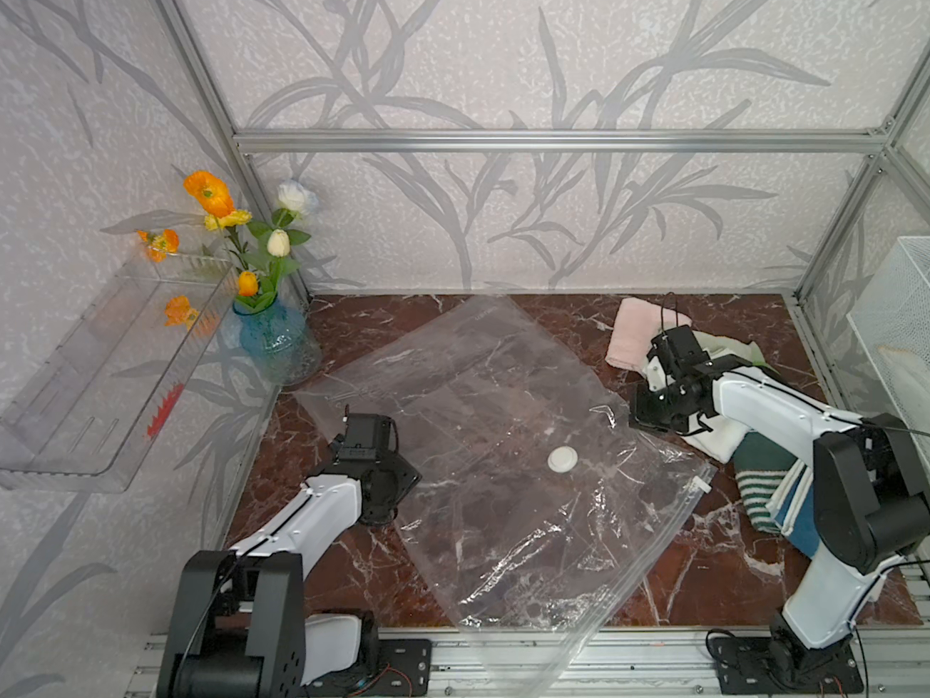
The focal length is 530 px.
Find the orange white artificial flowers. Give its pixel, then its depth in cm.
(264, 246), 91.1 cm
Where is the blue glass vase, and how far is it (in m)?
(275, 339), 0.986 m
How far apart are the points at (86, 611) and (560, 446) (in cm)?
71.1
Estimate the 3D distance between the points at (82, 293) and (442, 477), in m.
0.58
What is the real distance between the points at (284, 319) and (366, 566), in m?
0.47
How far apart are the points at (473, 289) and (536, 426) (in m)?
0.42
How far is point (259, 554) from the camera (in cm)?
46.0
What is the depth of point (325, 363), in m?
1.11
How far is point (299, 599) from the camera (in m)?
0.45
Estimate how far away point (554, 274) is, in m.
1.24
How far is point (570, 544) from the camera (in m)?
0.87
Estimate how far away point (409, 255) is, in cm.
119.6
